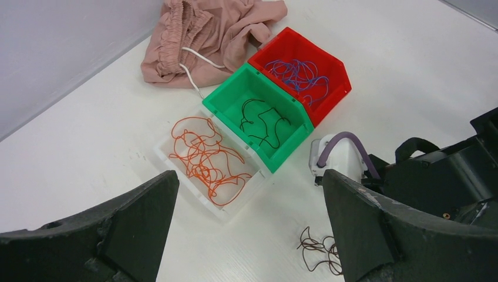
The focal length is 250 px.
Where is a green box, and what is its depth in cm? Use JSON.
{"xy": [273, 123], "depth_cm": 52.7}
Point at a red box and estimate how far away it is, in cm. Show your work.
Pixel: (289, 46)
Opposite edges: (272, 40), (337, 103)
Span in pixels = √((337 - 272)² + (103 - 40)²) = 91 px
Actual span ≈ 18.2 cm
Distance from the camera = focal length · actual span / span in pixels = 250 · 18.2 / 91 = 50.0 cm
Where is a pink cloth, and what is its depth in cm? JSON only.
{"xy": [208, 26], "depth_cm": 56.5}
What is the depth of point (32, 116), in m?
0.568
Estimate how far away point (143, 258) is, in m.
0.101
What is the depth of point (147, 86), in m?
0.577
